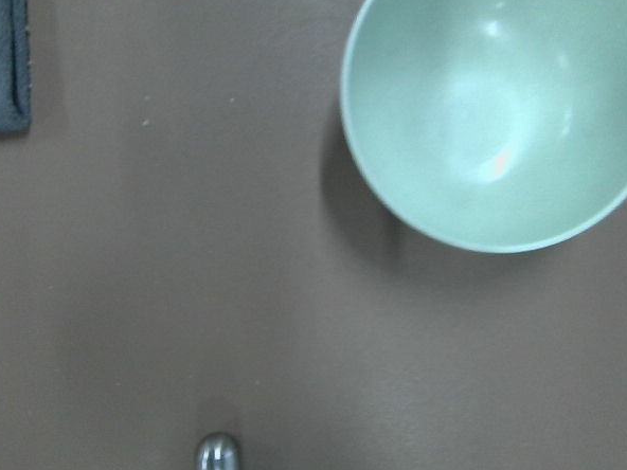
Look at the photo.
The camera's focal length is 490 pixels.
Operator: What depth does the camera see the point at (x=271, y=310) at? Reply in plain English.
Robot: Seen from the camera, the point at (x=271, y=310) lies at a depth of 260 mm.
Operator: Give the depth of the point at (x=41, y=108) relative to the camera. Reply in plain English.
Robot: From the lens, the point at (x=41, y=108) is about 255 mm away.
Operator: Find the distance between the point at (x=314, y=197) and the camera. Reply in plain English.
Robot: The point at (x=314, y=197) is at a depth of 256 mm.
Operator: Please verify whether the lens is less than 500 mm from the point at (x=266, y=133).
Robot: yep
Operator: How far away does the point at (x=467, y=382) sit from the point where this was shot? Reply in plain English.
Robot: The distance from the camera to the point at (x=467, y=382) is 261 mm.
